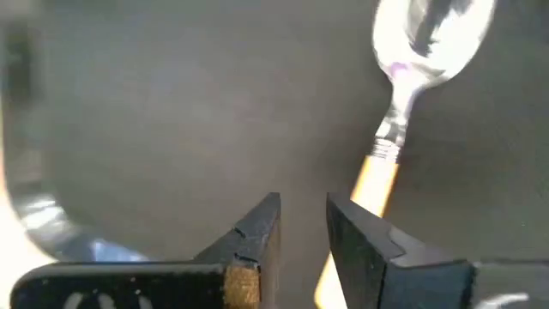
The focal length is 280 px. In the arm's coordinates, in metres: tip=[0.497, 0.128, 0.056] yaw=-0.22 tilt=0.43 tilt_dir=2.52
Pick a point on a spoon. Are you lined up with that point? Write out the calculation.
Spoon: at (403, 120)
Spot straight below the gripper: (335, 171)
Error right in the picture ≈ 0.033 m
Error up in the picture ≈ 0.029 m
Picture right, in the arm's axes = (cos(yaw), sin(yaw)) = (cos(-0.22), sin(-0.22)) = (0.976, -0.218)
Picture up, in the arm's axes = (-sin(yaw), cos(yaw)) = (0.218, 0.976)
Move = error right × picture right + error up × picture up = 0.033 × (0.976, -0.218) + 0.029 × (0.218, 0.976) = (0.039, 0.021) m
Goal = tip + move = (0.497, 0.128) + (0.039, 0.021) = (0.536, 0.149) m
Distance to move = √(0.039² + 0.021²) = 0.044 m
Lined up (within 0.02 m)? 0.044 ≥ 0.02, so no
